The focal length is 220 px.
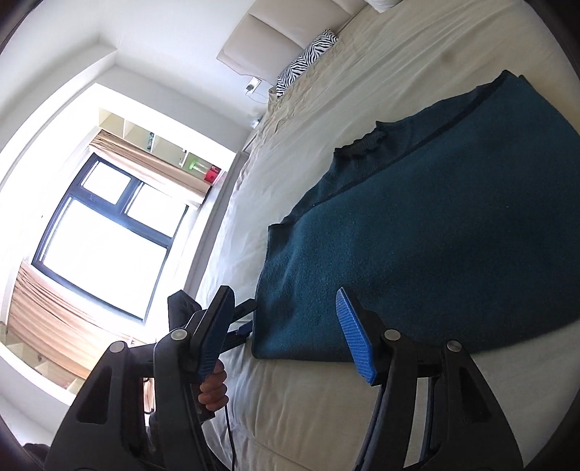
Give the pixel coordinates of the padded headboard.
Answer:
[283,32]

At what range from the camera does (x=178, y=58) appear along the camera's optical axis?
4.566ft

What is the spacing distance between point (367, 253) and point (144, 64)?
99.29 inches

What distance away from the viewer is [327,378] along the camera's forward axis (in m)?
0.183

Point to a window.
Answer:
(105, 232)

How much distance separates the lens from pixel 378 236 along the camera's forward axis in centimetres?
20.2

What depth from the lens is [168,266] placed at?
1.977 meters

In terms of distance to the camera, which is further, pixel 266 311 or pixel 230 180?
pixel 230 180

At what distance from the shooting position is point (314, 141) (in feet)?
1.558

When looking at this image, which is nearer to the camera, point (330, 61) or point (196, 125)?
point (330, 61)

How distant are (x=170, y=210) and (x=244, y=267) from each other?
2.226 meters

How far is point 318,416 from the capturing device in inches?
6.43

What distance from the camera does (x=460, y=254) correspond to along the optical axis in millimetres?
128

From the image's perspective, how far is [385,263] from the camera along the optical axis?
0.184 metres

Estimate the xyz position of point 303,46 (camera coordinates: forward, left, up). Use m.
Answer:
(1.123, -0.132, 1.258)

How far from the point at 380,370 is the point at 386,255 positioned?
0.141 metres

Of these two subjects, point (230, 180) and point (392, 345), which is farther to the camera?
point (230, 180)

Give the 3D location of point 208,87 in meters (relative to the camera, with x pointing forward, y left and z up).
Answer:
(1.678, 0.693, 1.345)

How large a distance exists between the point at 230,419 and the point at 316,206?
0.379 m
